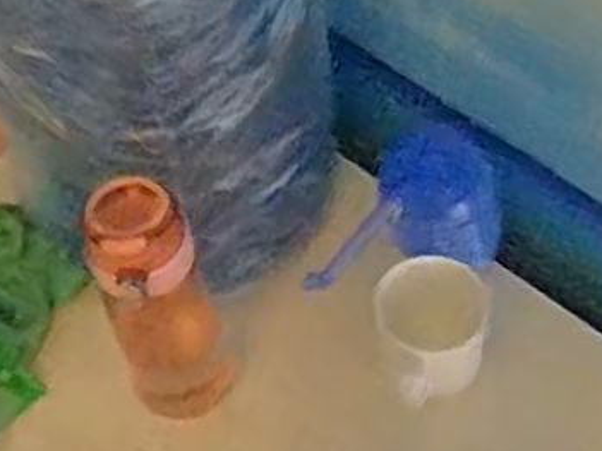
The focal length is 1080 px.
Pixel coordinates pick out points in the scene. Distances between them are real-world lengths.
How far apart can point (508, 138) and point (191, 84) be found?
0.971 ft

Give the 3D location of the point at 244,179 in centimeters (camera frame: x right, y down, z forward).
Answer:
(-4.2, -3.4, 80.4)

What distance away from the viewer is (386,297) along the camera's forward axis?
0.812 meters

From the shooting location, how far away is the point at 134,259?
2.204 feet

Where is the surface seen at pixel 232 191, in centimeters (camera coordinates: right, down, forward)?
(-5.1, -2.5, 80.5)

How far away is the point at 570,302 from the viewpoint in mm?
877

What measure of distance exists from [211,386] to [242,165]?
0.607 feet

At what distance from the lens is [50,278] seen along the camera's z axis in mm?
919

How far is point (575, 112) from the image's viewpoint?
0.841 meters

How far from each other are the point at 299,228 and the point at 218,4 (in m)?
0.278

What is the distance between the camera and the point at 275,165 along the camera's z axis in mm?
814

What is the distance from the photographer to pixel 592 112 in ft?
2.730

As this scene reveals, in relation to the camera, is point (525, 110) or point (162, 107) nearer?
point (162, 107)

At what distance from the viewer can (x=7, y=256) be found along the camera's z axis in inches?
36.36

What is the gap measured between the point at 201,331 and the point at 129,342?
5.5cm

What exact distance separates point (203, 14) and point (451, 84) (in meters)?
0.293

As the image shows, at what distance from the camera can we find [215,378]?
0.854 metres

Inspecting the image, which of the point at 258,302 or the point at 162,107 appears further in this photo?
the point at 258,302

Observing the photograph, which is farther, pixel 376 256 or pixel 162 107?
pixel 376 256

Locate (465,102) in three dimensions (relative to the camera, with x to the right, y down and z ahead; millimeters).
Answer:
(136, -102, 891)

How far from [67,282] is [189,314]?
14.8cm
